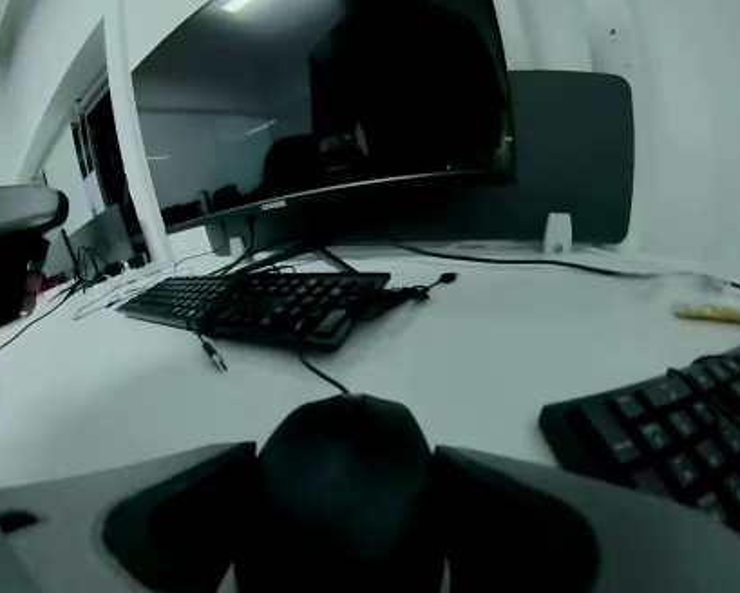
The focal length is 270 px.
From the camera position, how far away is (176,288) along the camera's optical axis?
36.7cm

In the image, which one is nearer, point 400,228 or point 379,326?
point 379,326

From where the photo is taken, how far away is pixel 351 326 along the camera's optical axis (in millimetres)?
224

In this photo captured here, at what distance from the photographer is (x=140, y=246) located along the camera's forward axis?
755 mm

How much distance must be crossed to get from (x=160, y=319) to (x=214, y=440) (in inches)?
9.53

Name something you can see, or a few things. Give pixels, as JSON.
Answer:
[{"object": "thin cable", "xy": [328, 378]}]

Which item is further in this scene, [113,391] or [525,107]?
[525,107]

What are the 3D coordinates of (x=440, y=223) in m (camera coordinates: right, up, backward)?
(0.111, 0.115, -0.420)

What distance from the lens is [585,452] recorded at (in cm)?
9.0

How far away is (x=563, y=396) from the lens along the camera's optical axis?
0.137 meters

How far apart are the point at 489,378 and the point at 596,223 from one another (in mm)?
349

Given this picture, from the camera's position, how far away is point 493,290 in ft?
0.897

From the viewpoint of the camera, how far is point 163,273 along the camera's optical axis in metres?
0.636

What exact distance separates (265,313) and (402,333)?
0.123m

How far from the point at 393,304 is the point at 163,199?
0.513 metres

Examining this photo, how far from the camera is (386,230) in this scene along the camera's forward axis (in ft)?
1.491

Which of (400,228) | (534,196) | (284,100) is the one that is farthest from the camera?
(400,228)

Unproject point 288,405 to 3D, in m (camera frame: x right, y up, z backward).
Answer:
(-0.051, -0.068, -0.158)
